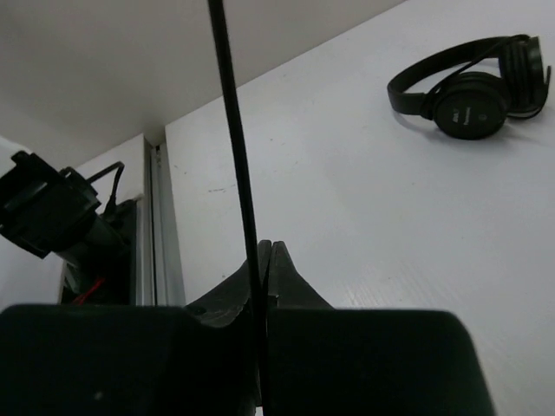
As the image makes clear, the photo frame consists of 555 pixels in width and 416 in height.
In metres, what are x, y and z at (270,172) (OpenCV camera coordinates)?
(-0.018, -0.043, 0.437)

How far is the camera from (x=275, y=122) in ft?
1.68

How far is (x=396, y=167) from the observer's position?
1.200 ft

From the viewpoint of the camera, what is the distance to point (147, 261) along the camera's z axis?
0.41 m

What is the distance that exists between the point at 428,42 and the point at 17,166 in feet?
1.81

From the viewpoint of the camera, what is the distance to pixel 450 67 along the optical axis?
44.8 cm

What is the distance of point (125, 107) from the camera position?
0.60 metres

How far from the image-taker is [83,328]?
3.2 cm

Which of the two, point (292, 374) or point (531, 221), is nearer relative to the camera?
point (292, 374)

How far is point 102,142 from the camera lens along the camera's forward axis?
626 mm

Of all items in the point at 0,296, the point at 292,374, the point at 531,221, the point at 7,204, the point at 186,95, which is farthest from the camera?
the point at 186,95

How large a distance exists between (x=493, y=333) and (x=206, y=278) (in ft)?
0.85

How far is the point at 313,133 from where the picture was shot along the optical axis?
0.46 m

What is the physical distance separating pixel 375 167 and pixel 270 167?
136 mm

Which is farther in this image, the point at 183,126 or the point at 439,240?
the point at 183,126

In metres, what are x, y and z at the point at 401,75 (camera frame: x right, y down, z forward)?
(0.152, -0.169, 0.441)

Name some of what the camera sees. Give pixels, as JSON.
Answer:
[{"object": "thin black cable", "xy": [231, 121]}]

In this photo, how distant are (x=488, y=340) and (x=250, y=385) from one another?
0.754 ft
